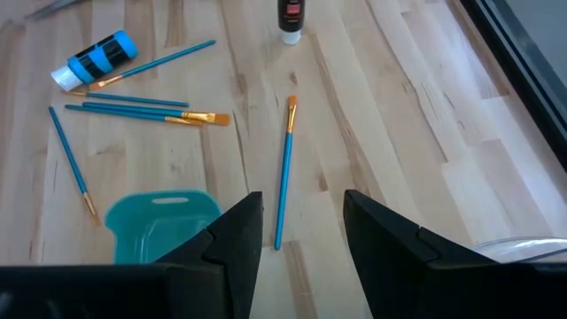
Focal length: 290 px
Between the scissors and the blue-handled paintbrush @ [51, 111], the one that comes first in depth is the blue-handled paintbrush.
From where the picture was taken, the blue paint tube @ [99, 58] is about 35 cm away.
The longest measurement of the blue paint tube @ [99, 58] is around 10 cm.
